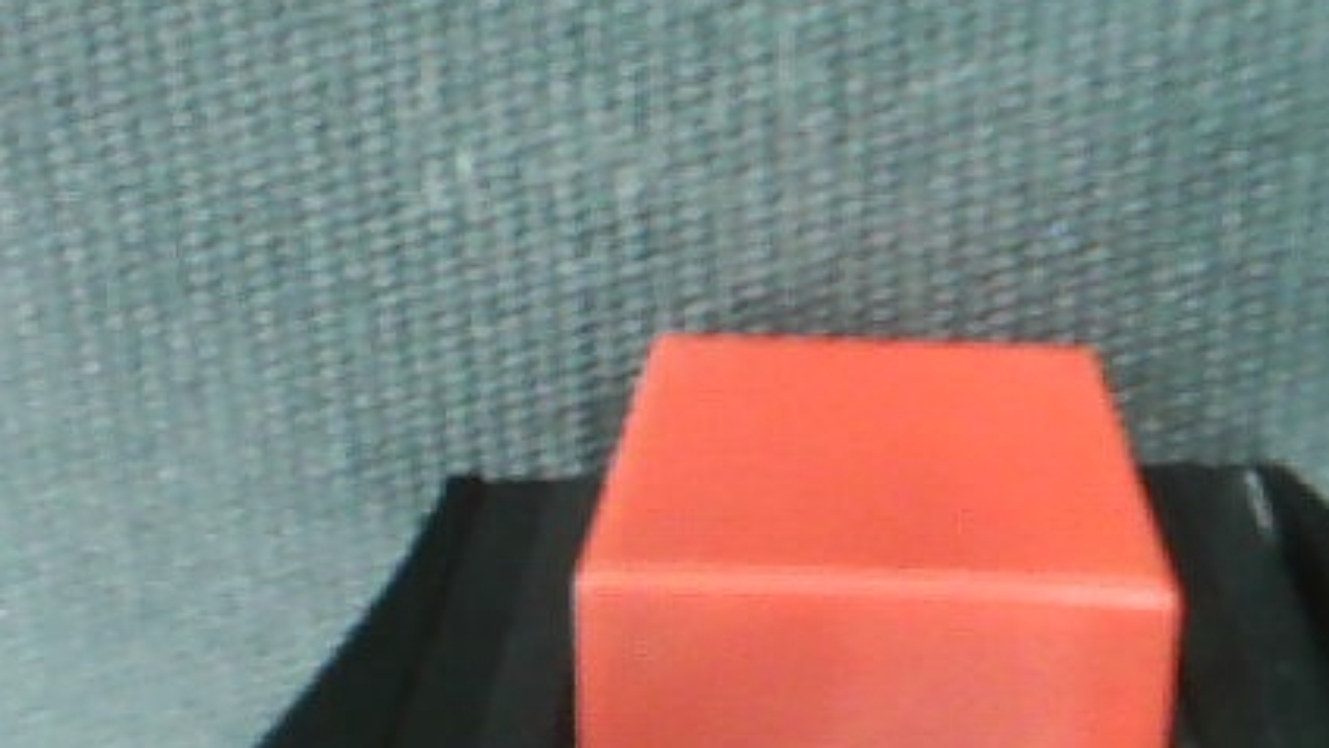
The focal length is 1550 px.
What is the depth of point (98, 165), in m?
0.114
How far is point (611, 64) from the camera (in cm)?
11.0
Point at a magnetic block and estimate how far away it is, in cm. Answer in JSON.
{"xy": [881, 608], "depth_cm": 8.8}
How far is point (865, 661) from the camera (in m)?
0.089
